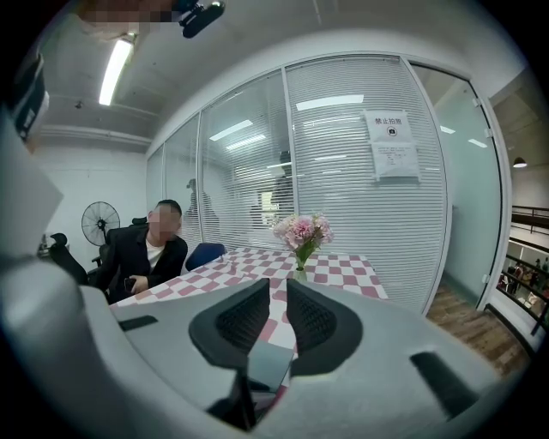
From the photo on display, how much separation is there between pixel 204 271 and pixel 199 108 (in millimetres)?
1881

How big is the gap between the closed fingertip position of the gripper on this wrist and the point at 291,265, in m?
0.684

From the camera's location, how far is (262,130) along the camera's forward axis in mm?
937

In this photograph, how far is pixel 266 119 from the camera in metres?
0.915

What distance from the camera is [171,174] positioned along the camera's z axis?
1589 millimetres

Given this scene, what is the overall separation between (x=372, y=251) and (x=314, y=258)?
0.393 meters

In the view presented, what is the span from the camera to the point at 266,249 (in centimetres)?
102.5

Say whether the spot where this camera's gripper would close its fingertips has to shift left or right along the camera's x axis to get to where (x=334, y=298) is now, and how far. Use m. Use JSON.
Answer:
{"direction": "right", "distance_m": 0.043}

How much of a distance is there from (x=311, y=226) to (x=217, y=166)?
1.194 meters

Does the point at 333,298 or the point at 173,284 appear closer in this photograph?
the point at 333,298

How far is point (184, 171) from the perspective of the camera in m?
1.418

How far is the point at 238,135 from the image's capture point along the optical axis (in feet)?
3.388

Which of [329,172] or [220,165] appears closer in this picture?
[329,172]

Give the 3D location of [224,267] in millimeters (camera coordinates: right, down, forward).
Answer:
(-327, 323, 733)

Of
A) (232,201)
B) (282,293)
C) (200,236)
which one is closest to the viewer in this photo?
(282,293)

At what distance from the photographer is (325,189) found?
2.646 feet

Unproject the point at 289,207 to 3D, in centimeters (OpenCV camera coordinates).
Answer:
(8.8, -5.6, 91.6)

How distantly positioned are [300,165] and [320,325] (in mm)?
904

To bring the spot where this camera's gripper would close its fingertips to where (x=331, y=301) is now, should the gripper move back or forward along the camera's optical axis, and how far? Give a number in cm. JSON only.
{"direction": "back", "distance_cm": 4.0}

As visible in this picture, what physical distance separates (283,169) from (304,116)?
437 millimetres

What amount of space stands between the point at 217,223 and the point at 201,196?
0.382 m

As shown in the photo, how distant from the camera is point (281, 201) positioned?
36.74 inches

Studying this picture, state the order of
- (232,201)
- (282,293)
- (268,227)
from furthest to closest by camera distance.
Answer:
(232,201)
(268,227)
(282,293)

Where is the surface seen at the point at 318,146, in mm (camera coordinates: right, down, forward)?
(281, -472, 790)

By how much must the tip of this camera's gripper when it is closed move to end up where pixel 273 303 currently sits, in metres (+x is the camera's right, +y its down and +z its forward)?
(-0.008, 0.272, 0.313)

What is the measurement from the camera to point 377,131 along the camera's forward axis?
615 mm

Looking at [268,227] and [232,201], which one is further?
[232,201]
